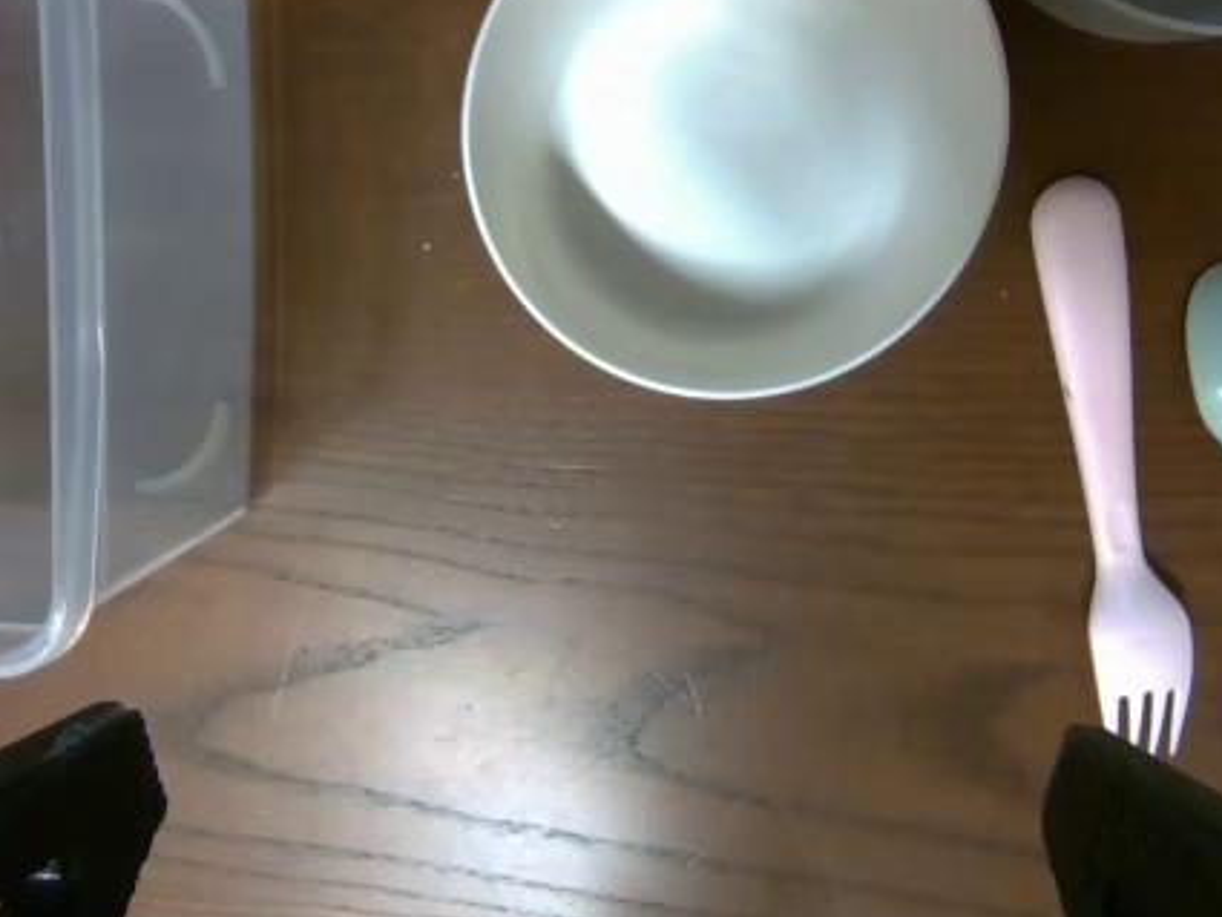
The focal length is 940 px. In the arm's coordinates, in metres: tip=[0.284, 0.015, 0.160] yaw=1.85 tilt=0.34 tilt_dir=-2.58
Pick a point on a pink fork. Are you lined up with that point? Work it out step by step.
Pink fork: pixel (1142, 642)
Where the gripper would land: (650, 509)
Offset right in the picture ~ 0.133 m
Offset up in the picture ~ -0.033 m
Picture right, in the arm's axes = (cos(yaw), sin(yaw)) = (cos(1.85), sin(1.85)) = (-0.276, 0.961)
Picture up, in the arm's axes = (-sin(yaw), cos(yaw)) = (-0.961, -0.276)
Move = offset right * picture right + offset up * picture up = 0.133 * (-0.276, 0.961) + (-0.033) * (-0.961, -0.276) = (-0.005, 0.137) m
Target = tip + move = (0.284, 0.015) + (-0.005, 0.137) = (0.279, 0.152) m
Length of the move = sqrt((-0.005)**2 + 0.137**2) = 0.137 m
Lined up (within 0.02 m)? 0.137 >= 0.02, so no
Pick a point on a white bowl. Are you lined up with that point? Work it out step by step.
White bowl: pixel (740, 107)
Where the gripper would land: (650, 509)
Offset right in the picture ~ 0.023 m
Offset up in the picture ~ 0.108 m
Picture right, in the arm's axes = (cos(yaw), sin(yaw)) = (cos(1.85), sin(1.85)) = (-0.276, 0.961)
Picture up, in the arm's axes = (-sin(yaw), cos(yaw)) = (-0.961, -0.276)
Move = offset right * picture right + offset up * picture up = 0.023 * (-0.276, 0.961) + 0.108 * (-0.961, -0.276) = (-0.110, -0.008) m
Target = tip + move = (0.284, 0.015) + (-0.110, -0.008) = (0.174, 0.007) m
Length of the move = sqrt((-0.110)**2 + (-0.008)**2) = 0.110 m
Lined up (within 0.02 m)? 0.110 >= 0.02, so no
